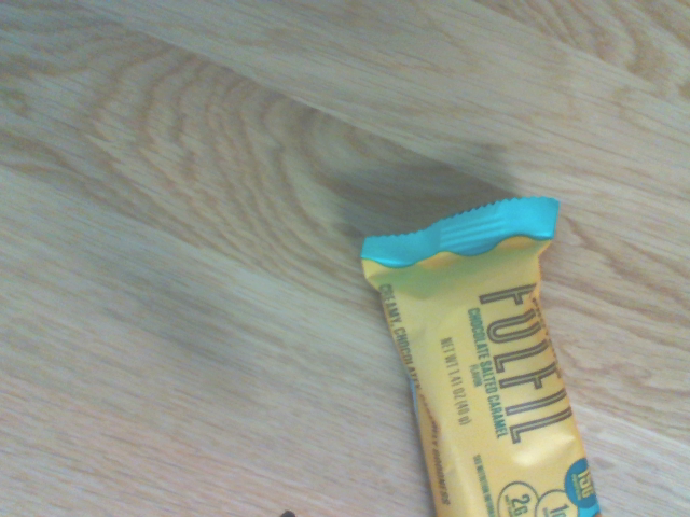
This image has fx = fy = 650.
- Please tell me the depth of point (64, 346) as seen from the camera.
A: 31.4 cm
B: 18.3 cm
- B
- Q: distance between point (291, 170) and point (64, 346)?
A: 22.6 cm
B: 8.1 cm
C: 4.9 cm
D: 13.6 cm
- B
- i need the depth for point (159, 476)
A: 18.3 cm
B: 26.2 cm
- A
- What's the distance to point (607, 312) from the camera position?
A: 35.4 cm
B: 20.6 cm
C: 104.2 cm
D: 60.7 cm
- B
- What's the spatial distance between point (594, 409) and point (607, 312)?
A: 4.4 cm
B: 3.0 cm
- B
